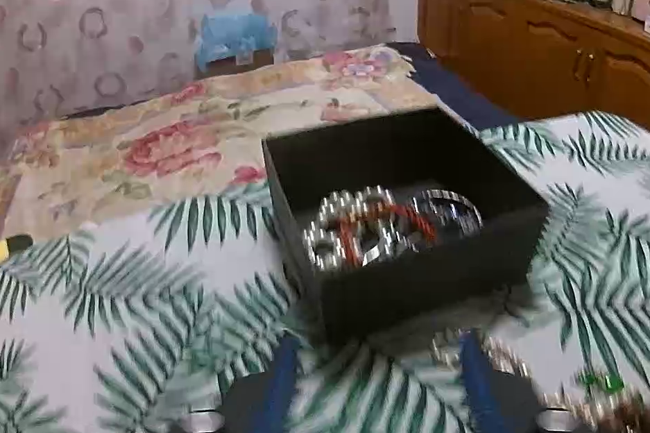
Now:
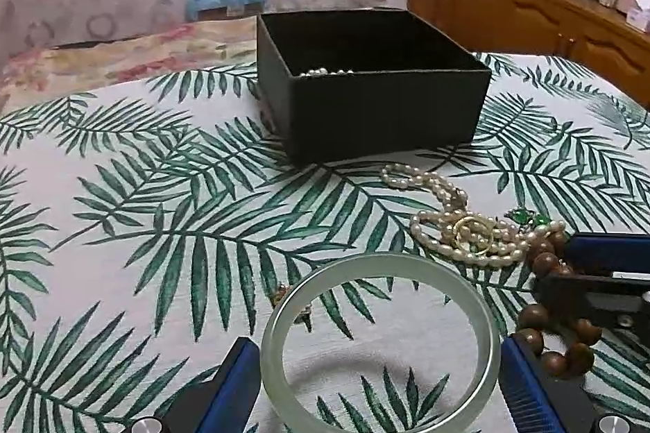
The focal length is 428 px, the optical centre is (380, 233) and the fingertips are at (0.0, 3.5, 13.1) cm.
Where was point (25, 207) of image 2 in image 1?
[44, 403]
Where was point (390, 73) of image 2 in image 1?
[437, 246]
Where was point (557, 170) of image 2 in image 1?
[620, 294]
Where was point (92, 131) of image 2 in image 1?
[98, 295]
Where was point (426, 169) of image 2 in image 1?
[481, 330]
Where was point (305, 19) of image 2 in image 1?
[317, 138]
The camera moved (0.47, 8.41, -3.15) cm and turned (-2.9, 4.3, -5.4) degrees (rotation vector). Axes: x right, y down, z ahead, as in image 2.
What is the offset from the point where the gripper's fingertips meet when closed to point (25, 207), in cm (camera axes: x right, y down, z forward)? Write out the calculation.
Match in image 1: (44, 403)
Lens distortion: too large to triangulate
Depth ≈ 19.2 cm
Right of the camera ≈ -21.5 cm
Down from the camera ≈ -1.6 cm
Offset = (right, down, depth) - fingertips = (-21.5, -1.6, 19.2) - (0.0, 3.5, 13.1) = (-21.5, -5.1, 6.1) cm
Between the fingers? no
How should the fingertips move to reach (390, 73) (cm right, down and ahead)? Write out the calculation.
Match in image 1: (437, 246)
Lens distortion: small
With the camera's turn undone = (437, 246) rotated by (2.9, -4.3, 5.4) degrees = (404, 228)
Shift in y = 228 - 73 = 155 px
Pixels from centre = 228 - 233 = -5 px
Depth = (focal length * move down - pixels from centre * move ahead) / shift = (428 * 8.41 - (-5) * (-3.15)) / 155 = (3599.48 - 15.75) / 155 = 3583.73 / 155 = 23.1 cm
Right of the camera ≈ 0.6 cm
Down from the camera ≈ -9.1 cm
Offset = (right, down, depth) - fingertips = (0.6, -9.1, 23.1) - (0.0, 3.5, 13.1) = (0.6, -12.6, 10.0) cm
Between the fingers? no
